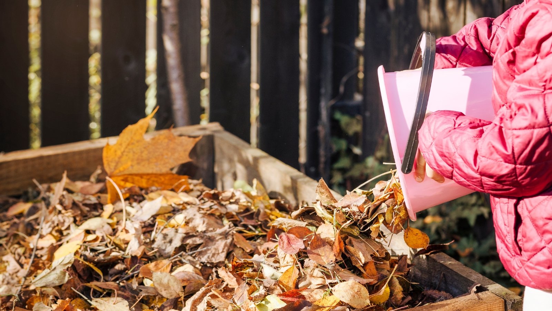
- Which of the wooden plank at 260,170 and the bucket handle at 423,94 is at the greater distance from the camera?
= wooden plank
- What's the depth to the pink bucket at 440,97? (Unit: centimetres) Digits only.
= 104.2
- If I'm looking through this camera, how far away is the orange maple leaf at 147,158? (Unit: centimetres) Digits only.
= 141.0
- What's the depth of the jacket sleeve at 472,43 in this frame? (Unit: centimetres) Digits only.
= 112.8
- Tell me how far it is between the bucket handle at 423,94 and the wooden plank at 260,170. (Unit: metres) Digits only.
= 0.551
